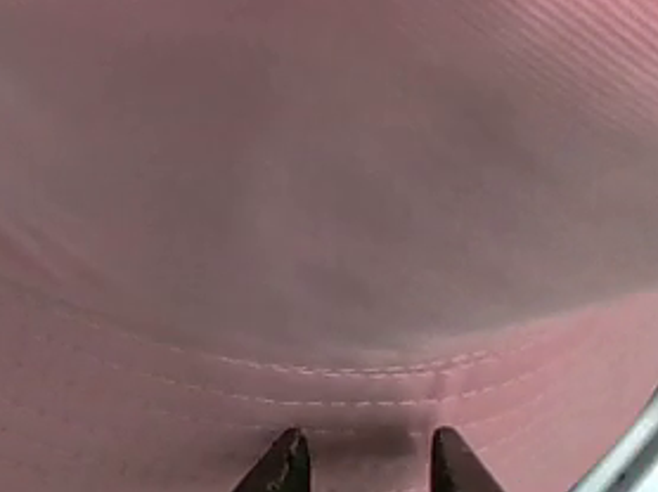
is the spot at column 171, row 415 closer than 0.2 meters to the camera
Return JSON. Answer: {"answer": true}
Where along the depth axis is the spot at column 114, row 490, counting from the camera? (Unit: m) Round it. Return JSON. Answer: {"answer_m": 0.14}
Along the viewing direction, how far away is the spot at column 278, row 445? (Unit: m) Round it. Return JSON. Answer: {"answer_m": 0.14}
